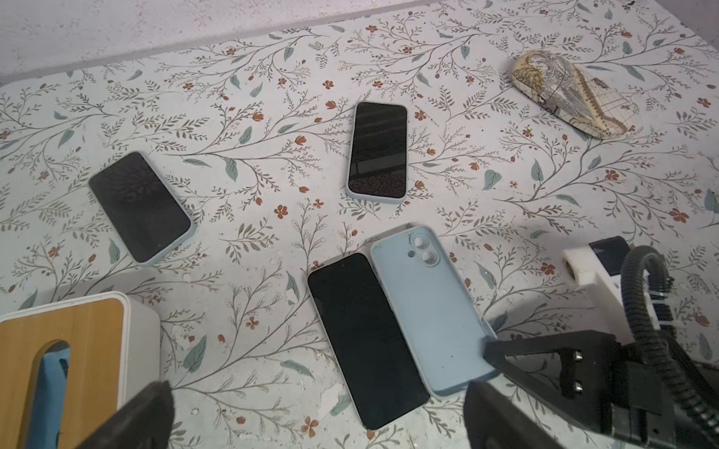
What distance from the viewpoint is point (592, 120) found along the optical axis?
43.0cm

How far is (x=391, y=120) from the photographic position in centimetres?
42.5

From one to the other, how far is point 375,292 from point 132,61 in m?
0.499

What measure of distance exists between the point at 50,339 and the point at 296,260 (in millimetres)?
217

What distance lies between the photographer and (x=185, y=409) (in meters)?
0.270

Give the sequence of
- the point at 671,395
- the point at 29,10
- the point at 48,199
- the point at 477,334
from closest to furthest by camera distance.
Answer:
the point at 671,395 → the point at 477,334 → the point at 48,199 → the point at 29,10

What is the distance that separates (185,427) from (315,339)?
133mm

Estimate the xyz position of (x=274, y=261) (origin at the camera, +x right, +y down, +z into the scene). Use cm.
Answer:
(-9.5, 3.8, 33.6)

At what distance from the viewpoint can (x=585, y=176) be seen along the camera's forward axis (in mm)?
421

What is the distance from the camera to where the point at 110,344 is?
23.2 cm

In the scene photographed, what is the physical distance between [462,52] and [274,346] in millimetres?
486

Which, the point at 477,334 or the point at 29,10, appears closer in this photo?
the point at 477,334

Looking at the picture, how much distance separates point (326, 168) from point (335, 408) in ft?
0.818

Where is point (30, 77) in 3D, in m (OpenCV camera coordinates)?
(-0.507, -0.213, 0.423)

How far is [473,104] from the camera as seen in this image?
18.21 inches

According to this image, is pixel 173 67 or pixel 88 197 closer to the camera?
pixel 88 197

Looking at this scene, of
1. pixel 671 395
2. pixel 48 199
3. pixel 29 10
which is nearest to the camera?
pixel 671 395

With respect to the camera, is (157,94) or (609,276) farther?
(157,94)

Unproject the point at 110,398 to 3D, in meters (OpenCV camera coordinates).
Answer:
(-0.187, 0.123, 0.217)

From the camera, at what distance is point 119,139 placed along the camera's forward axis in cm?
38.8

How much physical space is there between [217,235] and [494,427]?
1.074 feet

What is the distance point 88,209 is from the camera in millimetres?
342

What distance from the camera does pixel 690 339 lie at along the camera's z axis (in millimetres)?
344
